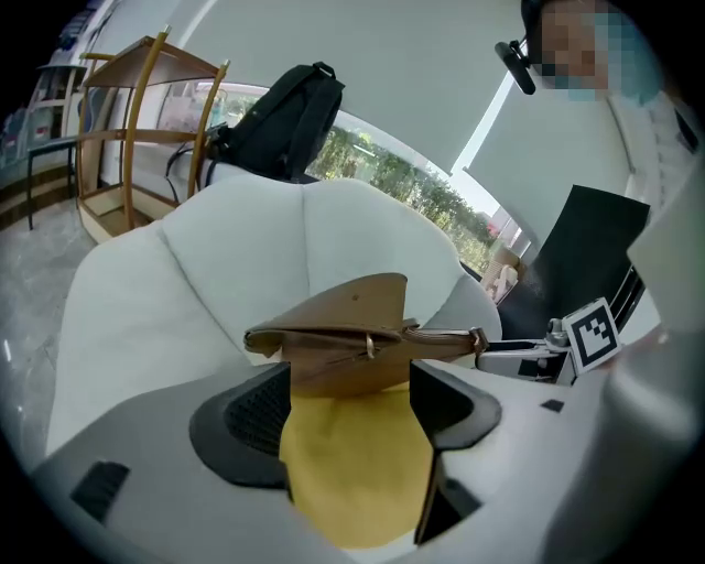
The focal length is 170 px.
> Find the distance between point (293, 199) and the camera. Tell me briefly.
Close to 29.6 cm.
> If you measured straight from point (289, 223) to point (397, 214) with a ruler, what would you get? Tell me briefly.
Close to 25.4 cm.
> Could you tell me how far apart point (431, 264) and point (349, 140) really are? Tell me briefly.
Around 74.9 cm, point to point.
> Does point (380, 409) fall at a range of less than 60 cm from the camera?
yes
> What's the depth of point (397, 214) in this frame? Tell me briefly.
It's 38.7 cm away.
> Now determine: point (349, 140) or point (310, 267), which is farther from the camera? Tell me briefly.
Point (349, 140), I'd say.
